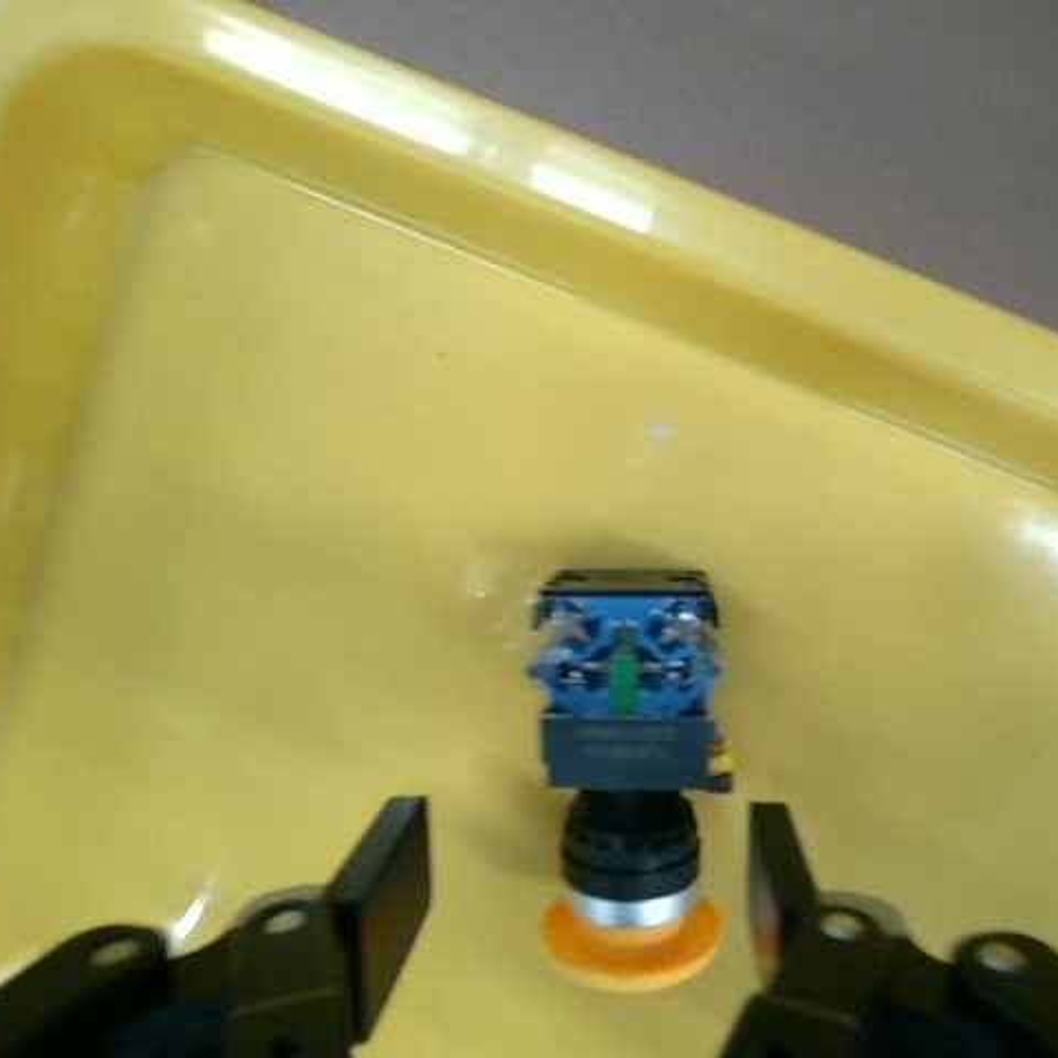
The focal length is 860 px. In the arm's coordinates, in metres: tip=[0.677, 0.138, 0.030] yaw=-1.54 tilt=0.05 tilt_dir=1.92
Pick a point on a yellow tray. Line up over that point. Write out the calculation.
Yellow tray: pixel (267, 397)
Going straight down, the gripper lands at: (596, 825)
Error right in the picture ≈ -0.073 m
Error up in the picture ≈ 0.086 m
Picture right, in the arm's axes = (cos(yaw), sin(yaw)) = (cos(-1.54), sin(-1.54)) = (0.031, -1.000)
Picture up, in the arm's axes = (-sin(yaw), cos(yaw)) = (1.000, 0.031)
Move = error right · picture right + error up · picture up = -0.073 · (0.031, -1.000) + 0.086 · (1.000, 0.031) = (0.084, 0.076) m
Target = tip + move = (0.677, 0.138) + (0.084, 0.076) = (0.761, 0.214) m
Distance to move = √(0.084² + 0.076²) = 0.113 m
Lined up before moving (within 0.02 m)? 0.113 ≥ 0.02, so no
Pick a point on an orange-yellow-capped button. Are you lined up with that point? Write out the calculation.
Orange-yellow-capped button: pixel (627, 748)
Going straight down, the gripper lands at: (596, 825)
Error right in the picture ≈ 0.007 m
Error up in the picture ≈ 0.017 m
Picture right, in the arm's axes = (cos(yaw), sin(yaw)) = (cos(-1.54), sin(-1.54)) = (0.031, -1.000)
Picture up, in the arm's axes = (-sin(yaw), cos(yaw)) = (1.000, 0.031)
Move = error right · picture right + error up · picture up = 0.007 · (0.031, -1.000) + 0.017 · (1.000, 0.031) = (0.017, -0.006) m
Target = tip + move = (0.677, 0.138) + (0.017, -0.006) = (0.694, 0.132) m
Distance to move = √(0.017² + (-0.006)²) = 0.018 m
Lined up (within 0.02 m)? 0.018 < 0.02, so yes
